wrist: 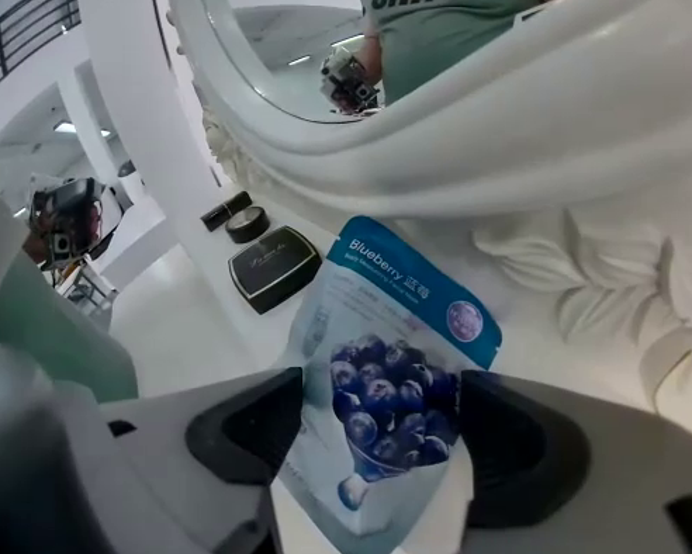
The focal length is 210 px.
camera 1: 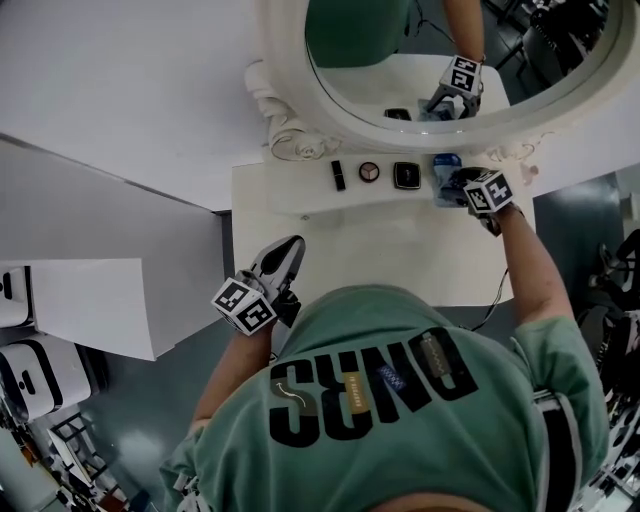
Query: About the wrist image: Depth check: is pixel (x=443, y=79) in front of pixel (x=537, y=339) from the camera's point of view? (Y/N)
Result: Y
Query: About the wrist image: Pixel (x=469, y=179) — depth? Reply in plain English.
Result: It's 5.7 cm away.
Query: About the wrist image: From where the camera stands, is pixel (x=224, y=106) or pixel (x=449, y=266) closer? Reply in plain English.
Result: Pretty sure it's pixel (x=449, y=266).
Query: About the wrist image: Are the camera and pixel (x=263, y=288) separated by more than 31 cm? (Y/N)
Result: N
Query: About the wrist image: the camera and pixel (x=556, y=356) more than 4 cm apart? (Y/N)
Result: Y
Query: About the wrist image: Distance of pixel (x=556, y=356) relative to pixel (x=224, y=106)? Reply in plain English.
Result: Close to 33.4 cm.
